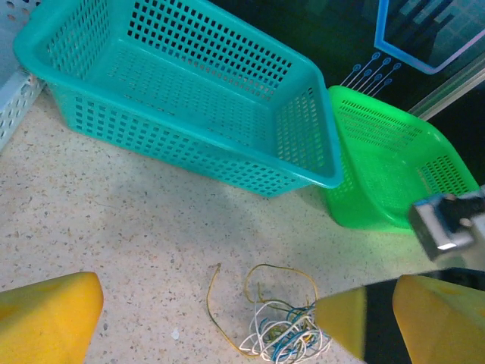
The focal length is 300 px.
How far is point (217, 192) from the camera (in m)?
0.39
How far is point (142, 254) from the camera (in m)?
0.30
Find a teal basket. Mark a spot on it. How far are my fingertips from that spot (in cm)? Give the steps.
Where the fingertips would meet: pixel (246, 290), depth ~ 9.3 cm
Teal basket: pixel (189, 98), depth ~ 45.0 cm
Ahead = object depth - fingertip depth = 45.0 - 9.3 = 35.7 cm
Right of the fingertips ~ -8.2 cm
Down from the fingertips ~ -16.0 cm
Distance = sqrt(ahead**2 + right**2 + down**2) = sqrt(35.7**2 + (-8.2)**2 + (-16.0)**2) = 40.0 cm
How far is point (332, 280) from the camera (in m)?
0.41
